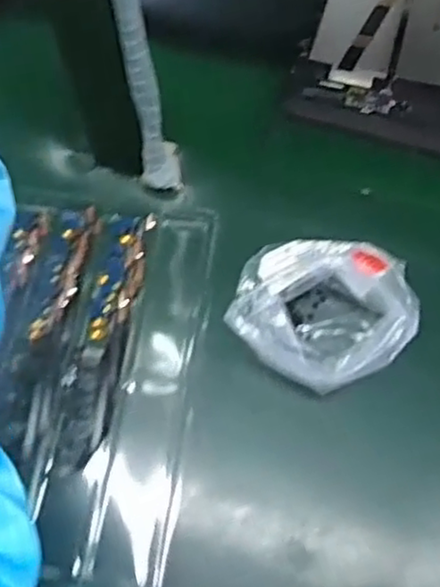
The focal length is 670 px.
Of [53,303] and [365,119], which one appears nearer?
[53,303]

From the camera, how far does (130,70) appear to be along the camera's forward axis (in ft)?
1.385

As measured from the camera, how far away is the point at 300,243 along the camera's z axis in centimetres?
48.9

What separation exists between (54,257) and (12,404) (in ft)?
0.372

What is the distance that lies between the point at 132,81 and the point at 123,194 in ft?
0.411

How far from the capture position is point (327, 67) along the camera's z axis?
58.0cm

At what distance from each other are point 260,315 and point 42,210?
19.7 centimetres

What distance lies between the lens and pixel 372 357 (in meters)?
0.459

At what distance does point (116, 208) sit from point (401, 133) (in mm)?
249

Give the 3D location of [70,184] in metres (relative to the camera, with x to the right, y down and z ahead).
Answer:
(-0.122, -0.089, 0.538)

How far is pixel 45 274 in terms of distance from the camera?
51.7cm

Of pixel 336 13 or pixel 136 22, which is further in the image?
pixel 336 13

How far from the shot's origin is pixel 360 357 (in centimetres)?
46.2

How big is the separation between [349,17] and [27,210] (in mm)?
351

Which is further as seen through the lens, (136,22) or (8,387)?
(8,387)

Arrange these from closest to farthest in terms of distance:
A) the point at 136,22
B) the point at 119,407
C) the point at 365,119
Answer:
1. the point at 136,22
2. the point at 119,407
3. the point at 365,119

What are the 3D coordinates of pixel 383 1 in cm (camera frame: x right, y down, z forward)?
(15.9, -28.1, 61.2)

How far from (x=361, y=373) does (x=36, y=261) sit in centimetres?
25.5

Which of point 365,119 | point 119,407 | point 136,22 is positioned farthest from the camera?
point 365,119

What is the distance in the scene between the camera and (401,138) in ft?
1.839

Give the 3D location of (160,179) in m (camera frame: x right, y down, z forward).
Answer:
(-0.048, -0.092, 0.533)

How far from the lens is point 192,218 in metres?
0.539

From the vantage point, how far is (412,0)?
613mm
